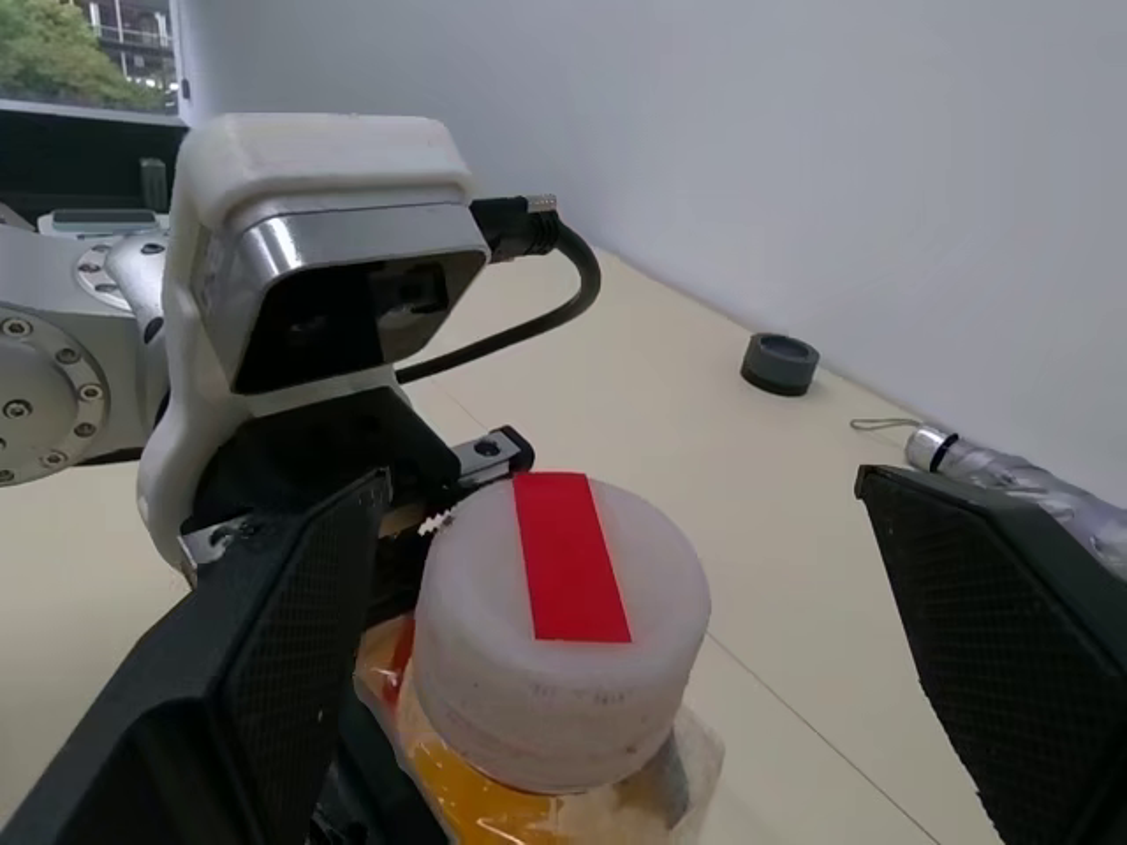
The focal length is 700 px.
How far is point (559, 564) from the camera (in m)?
0.097
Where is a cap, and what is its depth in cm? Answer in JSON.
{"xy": [560, 625], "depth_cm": 8.8}
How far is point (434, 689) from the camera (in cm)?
9.5
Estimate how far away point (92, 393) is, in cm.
18.3
